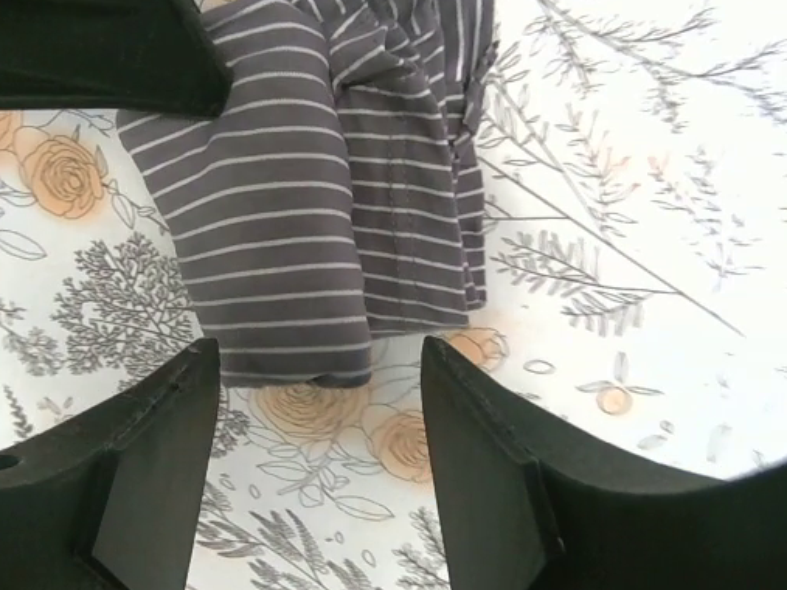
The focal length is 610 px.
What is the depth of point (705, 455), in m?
0.191
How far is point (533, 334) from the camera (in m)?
0.189
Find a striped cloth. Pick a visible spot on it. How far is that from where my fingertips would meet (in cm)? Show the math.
Where the fingertips would meet: pixel (319, 354), depth ~ 14.9 cm
Striped cloth: pixel (322, 207), depth ~ 14.7 cm
Forward = object depth - fingertip depth = 14.7 - 14.9 = -0.2 cm
Right of the fingertips ~ 0.1 cm
Down from the fingertips ~ -3.5 cm
Straight-line distance = sqrt(forward**2 + right**2 + down**2) = sqrt((-0.2)**2 + 0.1**2 + (-3.5)**2) = 3.5 cm
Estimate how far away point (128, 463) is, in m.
0.080
